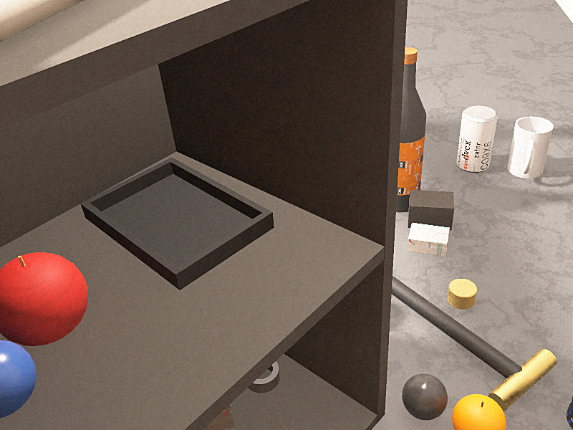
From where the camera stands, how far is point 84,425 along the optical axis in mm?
422

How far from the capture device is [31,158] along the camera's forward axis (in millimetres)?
592

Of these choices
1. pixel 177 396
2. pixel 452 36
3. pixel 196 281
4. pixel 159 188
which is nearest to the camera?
pixel 177 396

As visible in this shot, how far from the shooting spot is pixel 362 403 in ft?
2.41

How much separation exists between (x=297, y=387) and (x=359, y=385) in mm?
93

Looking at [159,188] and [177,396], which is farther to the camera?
[159,188]

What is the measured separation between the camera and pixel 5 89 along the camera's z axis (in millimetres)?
232

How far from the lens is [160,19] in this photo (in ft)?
0.93

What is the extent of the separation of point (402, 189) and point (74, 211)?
612 millimetres

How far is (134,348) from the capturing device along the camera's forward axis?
1.568ft

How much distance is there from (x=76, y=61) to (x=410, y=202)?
0.84 metres

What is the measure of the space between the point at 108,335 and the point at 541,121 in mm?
964

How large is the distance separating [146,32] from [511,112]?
1270 millimetres

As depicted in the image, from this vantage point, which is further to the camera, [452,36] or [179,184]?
[452,36]

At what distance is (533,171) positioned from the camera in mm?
1140

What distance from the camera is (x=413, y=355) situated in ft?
2.68

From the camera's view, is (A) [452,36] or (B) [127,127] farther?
(A) [452,36]

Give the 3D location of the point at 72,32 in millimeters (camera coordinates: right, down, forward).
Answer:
(-103, -88, 278)

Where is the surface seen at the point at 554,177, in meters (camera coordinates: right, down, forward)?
(0.535, -0.075, 1.146)

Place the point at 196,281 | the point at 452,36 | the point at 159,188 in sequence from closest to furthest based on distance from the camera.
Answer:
the point at 196,281, the point at 159,188, the point at 452,36

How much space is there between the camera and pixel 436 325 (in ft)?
2.76

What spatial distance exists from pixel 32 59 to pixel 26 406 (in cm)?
29.8

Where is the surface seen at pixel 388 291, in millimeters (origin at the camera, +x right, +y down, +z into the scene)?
(108, 81, 607)
